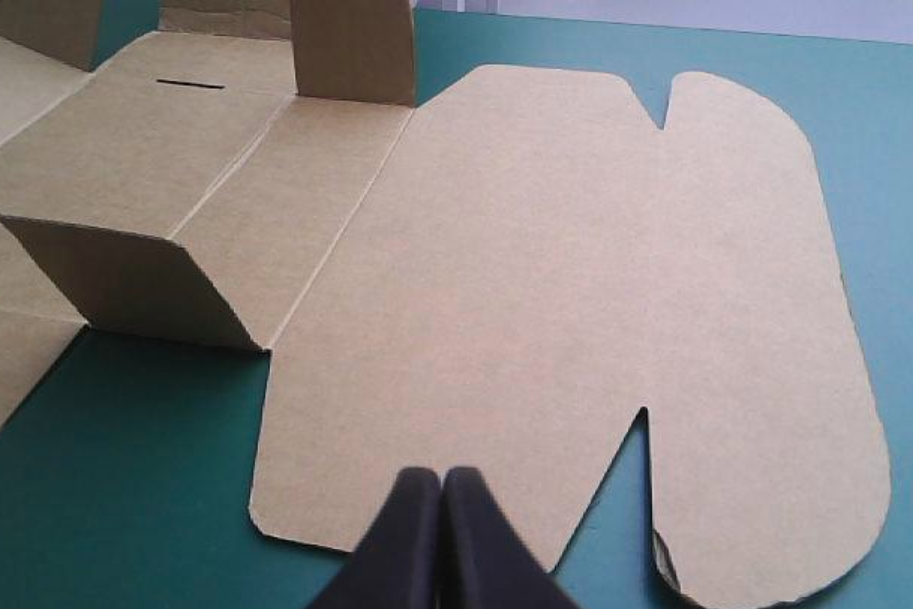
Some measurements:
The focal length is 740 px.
Q: Left or right of the claw is the lid?
A: right
Q: Measured only along the gripper's pointing direction, how far away from the fingertips is the lid? No need to be exact.
A: 29 centimeters
